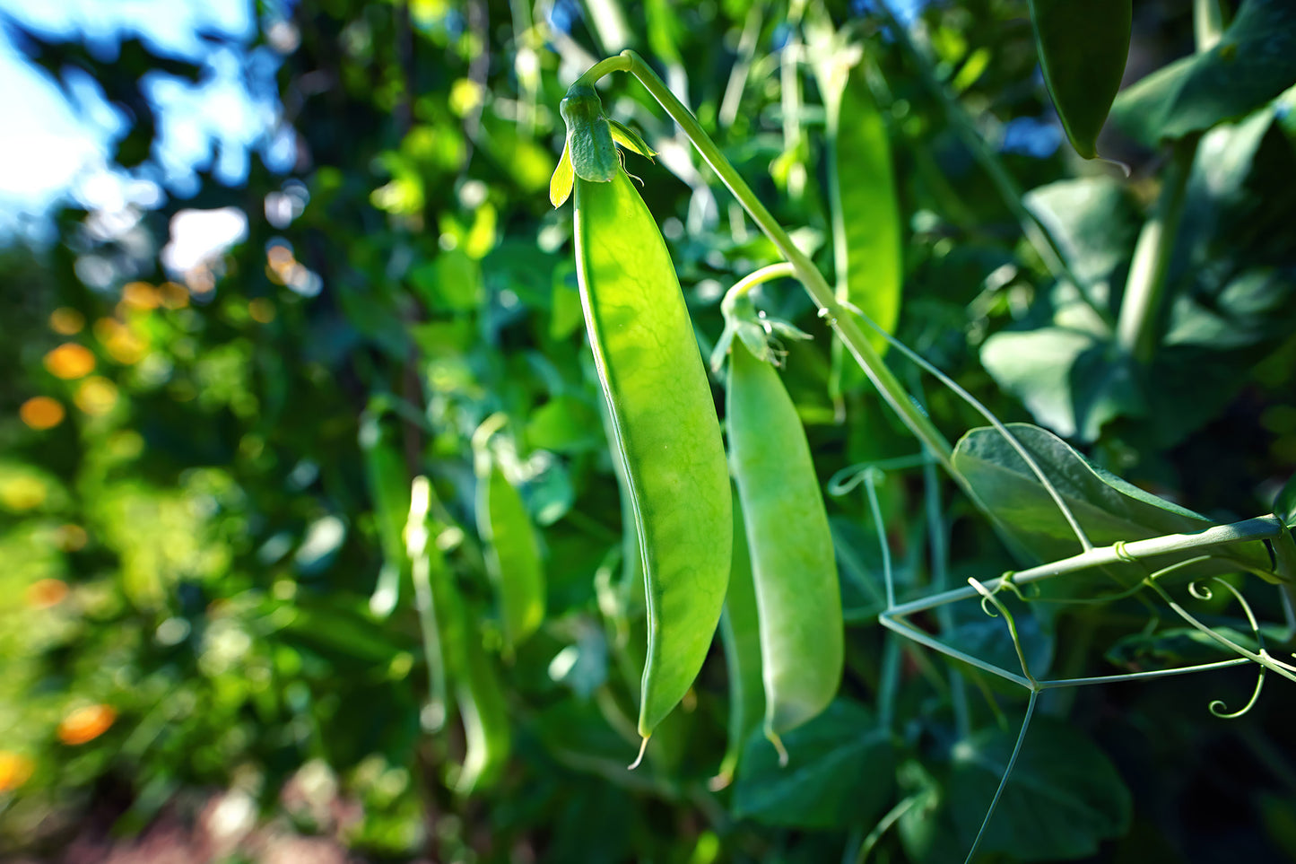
If you measured from the camera, would the spot at pixel column 1261, row 74 or the pea plant stem seen at column 789, row 253 be closer?
1) the spot at pixel column 1261, row 74 2) the pea plant stem seen at column 789, row 253
-> 2
Do you think the green pea pod seen at column 657, row 431 or the shaded leaf seen at column 818, row 772 is closer to the camera?
1) the shaded leaf 2) the green pea pod
-> 2
which is nearer, the spot at pixel column 1246, row 299 or the thin tendril seen at column 989, row 418
1) the thin tendril seen at column 989, row 418 2) the spot at pixel column 1246, row 299
-> 1
How far is the pea plant stem seen at column 789, row 253 to the shaded leaf seen at column 818, row 772?
1) 0.027 meters 2) 0.119 meters 3) 0.013 meters 4) 0.056 meters
-> 2
How far off is the spot at pixel column 1102, row 15 from whoever took this picture?
1) 0.065 meters 2) 0.110 meters
-> 2
